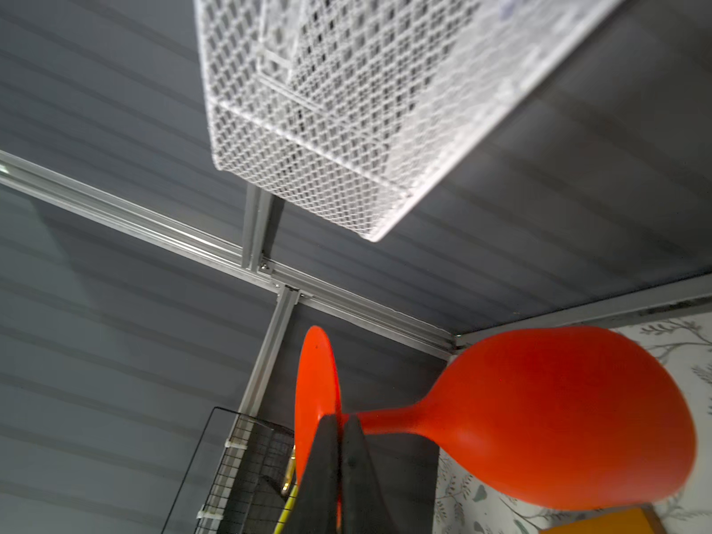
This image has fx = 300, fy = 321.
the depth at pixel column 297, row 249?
20.7 in
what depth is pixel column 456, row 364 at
4.5 in
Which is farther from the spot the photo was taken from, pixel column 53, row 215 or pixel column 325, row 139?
pixel column 53, row 215
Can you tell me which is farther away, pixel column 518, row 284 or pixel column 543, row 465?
pixel column 518, row 284
